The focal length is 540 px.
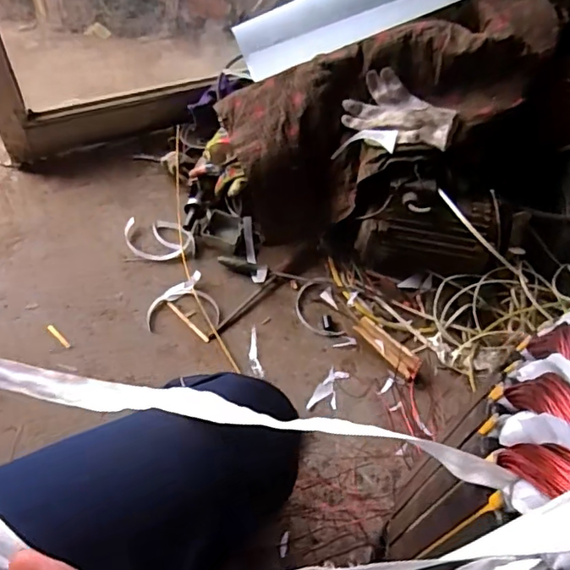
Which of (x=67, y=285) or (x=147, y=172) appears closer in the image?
(x=67, y=285)

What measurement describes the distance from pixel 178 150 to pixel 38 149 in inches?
11.69

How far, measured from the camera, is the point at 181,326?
98.0 centimetres

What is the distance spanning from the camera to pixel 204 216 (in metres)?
1.092

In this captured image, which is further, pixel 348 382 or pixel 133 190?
pixel 133 190

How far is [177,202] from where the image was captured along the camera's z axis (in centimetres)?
112.2

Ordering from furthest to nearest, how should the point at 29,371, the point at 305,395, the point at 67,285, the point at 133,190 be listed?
the point at 133,190 → the point at 67,285 → the point at 305,395 → the point at 29,371

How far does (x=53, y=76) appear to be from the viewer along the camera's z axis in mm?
1340

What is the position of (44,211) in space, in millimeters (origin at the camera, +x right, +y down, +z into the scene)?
(-494, -152, 1114)

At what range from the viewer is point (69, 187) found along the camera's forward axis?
1.154m

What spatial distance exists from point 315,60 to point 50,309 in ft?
2.134

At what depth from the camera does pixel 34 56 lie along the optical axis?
135.0cm

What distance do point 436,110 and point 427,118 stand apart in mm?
24

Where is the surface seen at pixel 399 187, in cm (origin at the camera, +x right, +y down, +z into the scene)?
(19.8, -16.8, 93.5)

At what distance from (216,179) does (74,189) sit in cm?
33.8

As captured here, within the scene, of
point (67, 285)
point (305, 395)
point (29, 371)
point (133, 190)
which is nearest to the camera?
point (29, 371)

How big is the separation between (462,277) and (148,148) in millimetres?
753

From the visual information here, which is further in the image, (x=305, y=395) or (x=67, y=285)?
(x=67, y=285)

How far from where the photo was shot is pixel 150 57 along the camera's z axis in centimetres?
143.7

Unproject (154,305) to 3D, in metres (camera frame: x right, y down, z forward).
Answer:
(-0.239, 0.038, 0.992)

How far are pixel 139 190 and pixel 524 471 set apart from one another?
103.3cm

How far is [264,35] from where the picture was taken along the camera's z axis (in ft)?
3.444

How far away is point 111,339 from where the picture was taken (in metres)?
0.964
